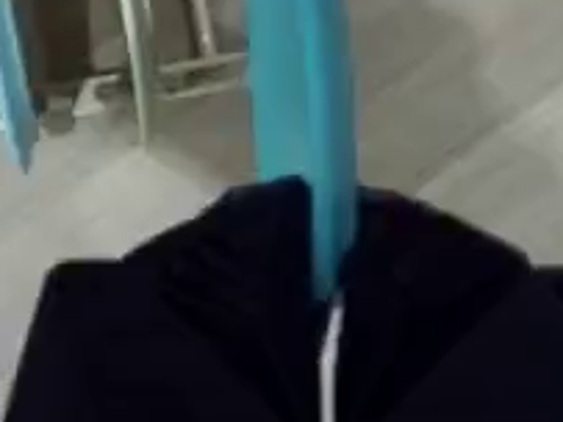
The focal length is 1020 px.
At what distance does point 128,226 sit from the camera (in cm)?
46.8

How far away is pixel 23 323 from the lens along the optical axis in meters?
0.47

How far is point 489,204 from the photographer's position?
1.552ft

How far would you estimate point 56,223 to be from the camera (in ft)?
1.53

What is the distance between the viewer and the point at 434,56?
46.2 centimetres

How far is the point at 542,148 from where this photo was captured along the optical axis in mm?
470

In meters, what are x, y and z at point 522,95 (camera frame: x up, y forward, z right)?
(0.054, 0.466, 0.112)

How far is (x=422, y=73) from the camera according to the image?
0.46 m

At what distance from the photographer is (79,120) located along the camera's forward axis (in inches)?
18.11

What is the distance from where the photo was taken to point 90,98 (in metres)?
0.45
